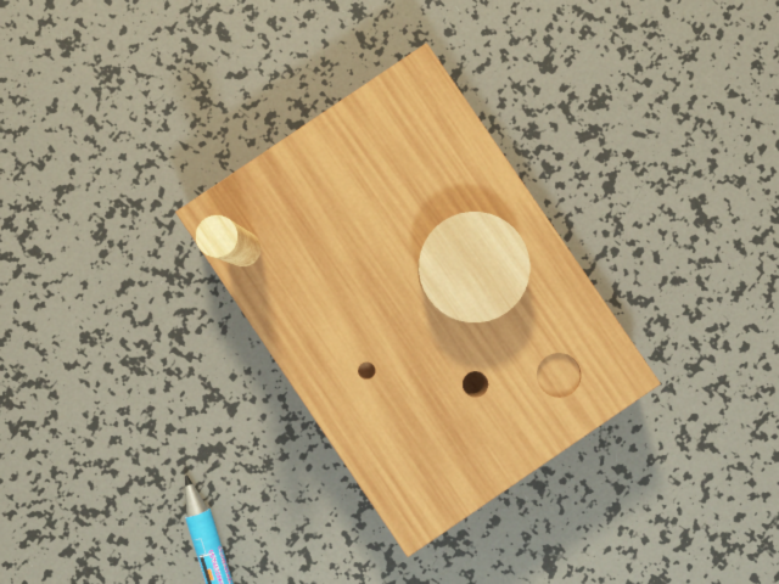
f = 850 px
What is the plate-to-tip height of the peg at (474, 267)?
20 millimetres

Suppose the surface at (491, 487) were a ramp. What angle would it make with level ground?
0 deg

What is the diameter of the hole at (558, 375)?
23 millimetres

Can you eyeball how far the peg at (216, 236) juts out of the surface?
67 millimetres

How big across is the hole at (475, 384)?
13 millimetres

